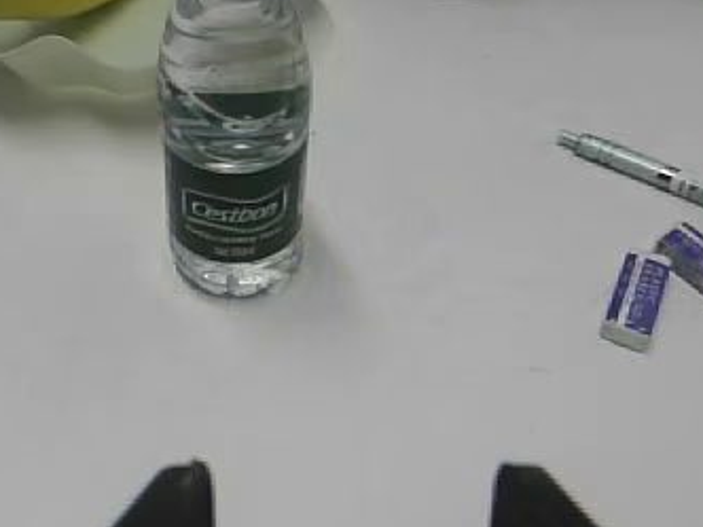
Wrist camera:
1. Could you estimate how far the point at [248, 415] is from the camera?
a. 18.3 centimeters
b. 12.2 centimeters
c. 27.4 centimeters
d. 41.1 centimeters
d
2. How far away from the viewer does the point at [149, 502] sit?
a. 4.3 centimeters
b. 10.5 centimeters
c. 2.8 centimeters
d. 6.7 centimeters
b
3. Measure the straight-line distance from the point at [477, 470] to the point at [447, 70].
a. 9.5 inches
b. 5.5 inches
a
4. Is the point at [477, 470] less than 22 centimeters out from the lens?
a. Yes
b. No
b
